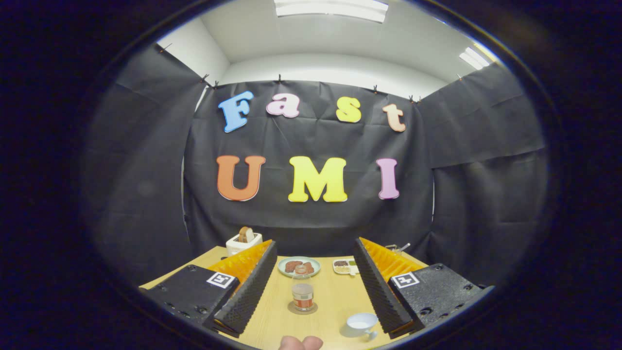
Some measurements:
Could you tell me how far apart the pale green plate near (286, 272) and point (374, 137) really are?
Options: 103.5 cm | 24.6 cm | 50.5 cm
103.5 cm
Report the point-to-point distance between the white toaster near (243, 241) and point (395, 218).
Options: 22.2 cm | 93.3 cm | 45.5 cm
93.3 cm
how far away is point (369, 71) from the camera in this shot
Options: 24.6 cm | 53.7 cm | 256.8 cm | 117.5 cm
117.5 cm
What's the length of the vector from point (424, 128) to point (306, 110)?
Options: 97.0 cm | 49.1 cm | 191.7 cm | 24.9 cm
97.0 cm
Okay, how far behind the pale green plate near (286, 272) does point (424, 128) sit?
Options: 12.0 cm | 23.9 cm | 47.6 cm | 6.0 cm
47.6 cm
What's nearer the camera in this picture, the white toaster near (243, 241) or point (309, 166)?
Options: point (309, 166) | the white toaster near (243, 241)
the white toaster near (243, 241)
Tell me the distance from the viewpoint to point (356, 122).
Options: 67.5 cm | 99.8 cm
99.8 cm
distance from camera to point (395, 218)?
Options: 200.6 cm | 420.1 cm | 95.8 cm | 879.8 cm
95.8 cm
